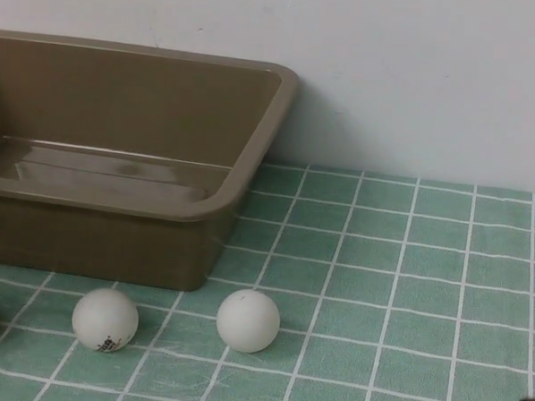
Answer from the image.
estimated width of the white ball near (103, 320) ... 4.0 cm
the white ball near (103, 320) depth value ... 50.2 cm
